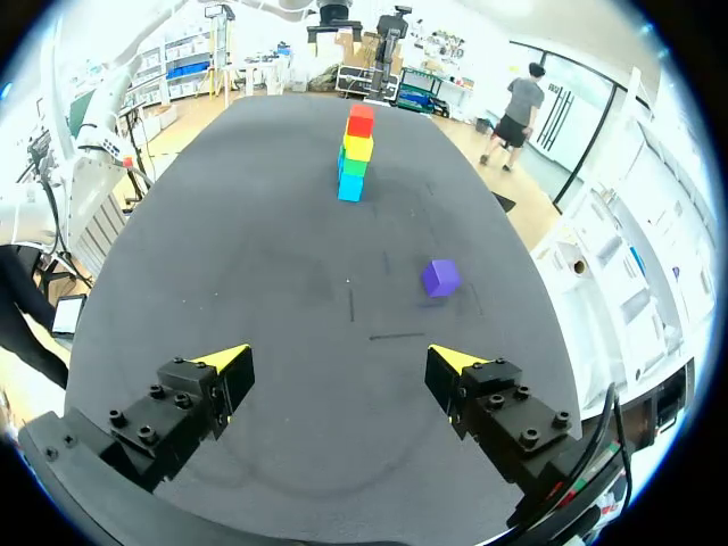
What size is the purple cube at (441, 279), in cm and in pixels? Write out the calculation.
Actual span: about 4.2 cm
Endpoints: (441, 259), (441, 297)
Apparent span = 297 - 259 = 38 px
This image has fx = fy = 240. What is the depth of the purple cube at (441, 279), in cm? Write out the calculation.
Depth = focal length * actual span / apparent span = 240 * 4.2 / 38 = 26.5 cm
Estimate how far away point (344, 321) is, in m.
0.222
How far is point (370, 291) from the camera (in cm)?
24.7
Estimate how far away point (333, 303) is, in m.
0.232
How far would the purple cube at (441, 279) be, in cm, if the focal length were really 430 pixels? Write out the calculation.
Depth = focal length * actual span / apparent span = 430 * 4.2 / 38 = 47.5 cm
